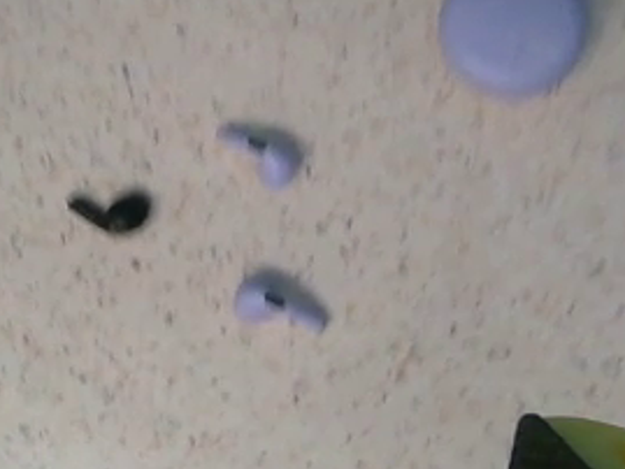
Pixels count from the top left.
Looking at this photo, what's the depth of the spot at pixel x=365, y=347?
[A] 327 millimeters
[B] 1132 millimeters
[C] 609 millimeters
[A]
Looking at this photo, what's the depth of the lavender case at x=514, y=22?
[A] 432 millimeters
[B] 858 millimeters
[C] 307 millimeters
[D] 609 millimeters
[C]
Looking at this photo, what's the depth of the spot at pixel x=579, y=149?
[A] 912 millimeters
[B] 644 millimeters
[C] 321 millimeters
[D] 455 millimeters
[C]
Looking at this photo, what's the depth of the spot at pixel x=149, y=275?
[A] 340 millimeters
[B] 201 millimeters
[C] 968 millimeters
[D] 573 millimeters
[A]
